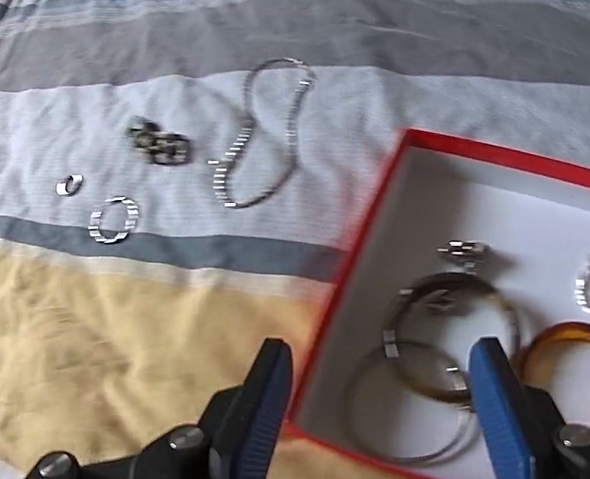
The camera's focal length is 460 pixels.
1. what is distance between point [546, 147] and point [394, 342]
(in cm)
19.1 cm.
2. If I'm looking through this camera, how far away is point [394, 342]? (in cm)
25.2 cm.
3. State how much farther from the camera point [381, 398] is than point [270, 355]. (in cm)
12.5 cm.
